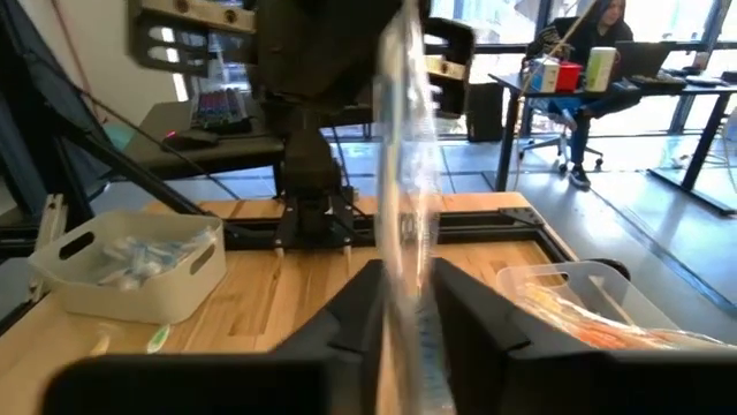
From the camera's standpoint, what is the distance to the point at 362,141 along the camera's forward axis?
3.686 m

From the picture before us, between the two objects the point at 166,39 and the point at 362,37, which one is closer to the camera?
the point at 362,37

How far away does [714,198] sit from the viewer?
2511 mm

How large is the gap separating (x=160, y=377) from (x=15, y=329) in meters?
0.603

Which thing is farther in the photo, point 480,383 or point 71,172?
point 71,172

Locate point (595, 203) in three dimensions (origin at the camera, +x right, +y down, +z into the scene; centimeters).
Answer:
(150.3, -2.5, 253.2)

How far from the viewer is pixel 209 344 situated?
42.9 centimetres

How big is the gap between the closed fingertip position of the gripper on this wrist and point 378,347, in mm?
35

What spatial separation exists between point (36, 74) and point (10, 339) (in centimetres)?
32.6

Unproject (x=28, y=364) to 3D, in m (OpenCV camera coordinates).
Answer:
(-0.380, 0.172, 0.403)

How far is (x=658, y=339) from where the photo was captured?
1.042ft

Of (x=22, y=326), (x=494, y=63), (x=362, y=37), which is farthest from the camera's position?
(x=494, y=63)

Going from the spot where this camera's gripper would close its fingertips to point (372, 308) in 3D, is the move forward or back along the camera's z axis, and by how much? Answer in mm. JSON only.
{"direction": "back", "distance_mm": 36}

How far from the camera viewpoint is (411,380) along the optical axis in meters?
0.096

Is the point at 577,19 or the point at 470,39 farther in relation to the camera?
the point at 577,19

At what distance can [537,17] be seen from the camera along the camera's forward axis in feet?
10.179

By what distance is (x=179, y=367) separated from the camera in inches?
1.35

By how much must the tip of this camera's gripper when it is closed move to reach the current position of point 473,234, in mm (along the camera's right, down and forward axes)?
(150, 26, 501)

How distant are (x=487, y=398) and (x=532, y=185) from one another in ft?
9.837

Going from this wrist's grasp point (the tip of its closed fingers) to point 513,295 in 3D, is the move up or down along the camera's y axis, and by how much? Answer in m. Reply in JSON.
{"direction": "down", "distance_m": 0.077}

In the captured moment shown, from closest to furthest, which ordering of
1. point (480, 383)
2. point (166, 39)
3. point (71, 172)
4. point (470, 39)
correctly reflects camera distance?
point (480, 383)
point (166, 39)
point (470, 39)
point (71, 172)

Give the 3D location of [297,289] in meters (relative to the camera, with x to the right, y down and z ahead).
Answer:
(-0.108, 0.114, 0.512)

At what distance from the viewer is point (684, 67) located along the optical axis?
2404mm

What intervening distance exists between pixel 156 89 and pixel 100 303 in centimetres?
333.5

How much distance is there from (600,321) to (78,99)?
0.713 meters

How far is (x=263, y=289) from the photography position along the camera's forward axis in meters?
0.513

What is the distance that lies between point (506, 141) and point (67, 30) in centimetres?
343.2
